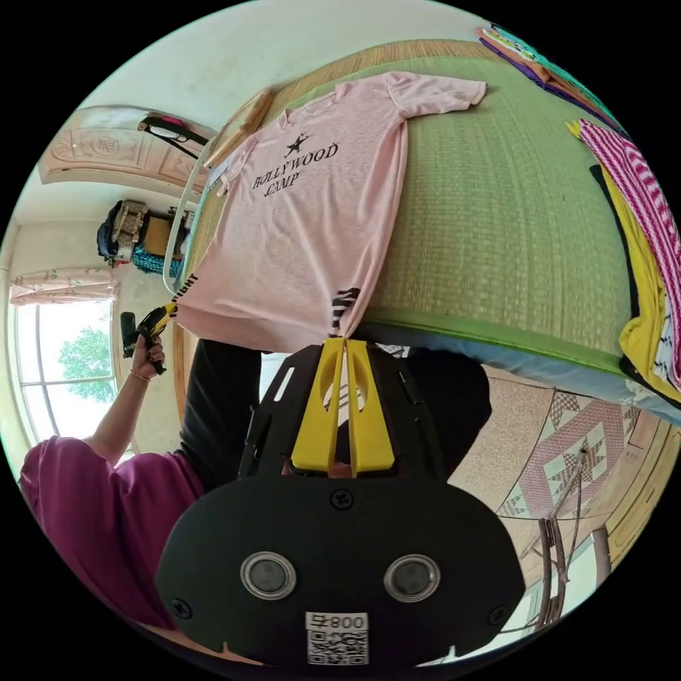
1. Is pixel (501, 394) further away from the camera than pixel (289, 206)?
Yes
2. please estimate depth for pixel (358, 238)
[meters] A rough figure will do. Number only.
0.22
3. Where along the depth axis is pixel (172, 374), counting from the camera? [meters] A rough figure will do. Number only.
2.13
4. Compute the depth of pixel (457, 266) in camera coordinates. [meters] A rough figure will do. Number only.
0.17
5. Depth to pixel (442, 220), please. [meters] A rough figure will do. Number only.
0.17
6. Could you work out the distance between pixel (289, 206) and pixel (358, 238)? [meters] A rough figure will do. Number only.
0.17
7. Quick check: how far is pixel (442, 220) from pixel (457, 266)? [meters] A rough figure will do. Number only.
0.06
